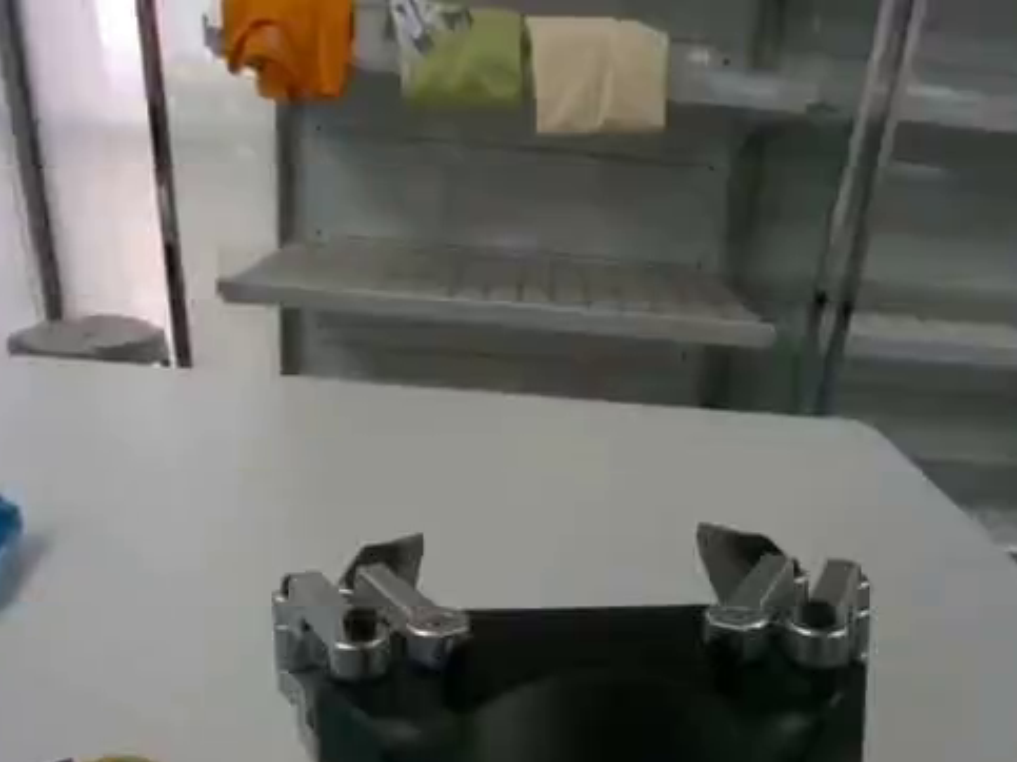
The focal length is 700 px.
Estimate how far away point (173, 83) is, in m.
1.53
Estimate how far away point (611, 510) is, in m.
0.44
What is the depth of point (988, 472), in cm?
152.7
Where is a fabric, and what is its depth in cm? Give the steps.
Location: (599, 57)
Edge pixels: (533, 75), (666, 75)
Size in the image = 666 - 533 = 133 px
Actual size ≈ 19.0 cm
Distance from the camera = focal length · actual size / size in the image = 700 · 19.0 / 133 = 100.0 cm
